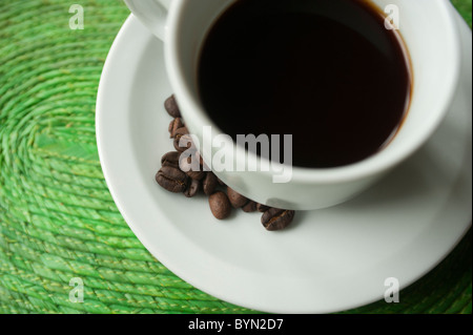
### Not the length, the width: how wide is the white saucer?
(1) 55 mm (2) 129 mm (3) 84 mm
(2) 129 mm

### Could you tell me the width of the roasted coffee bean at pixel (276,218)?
8 mm

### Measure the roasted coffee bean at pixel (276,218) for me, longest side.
12 mm

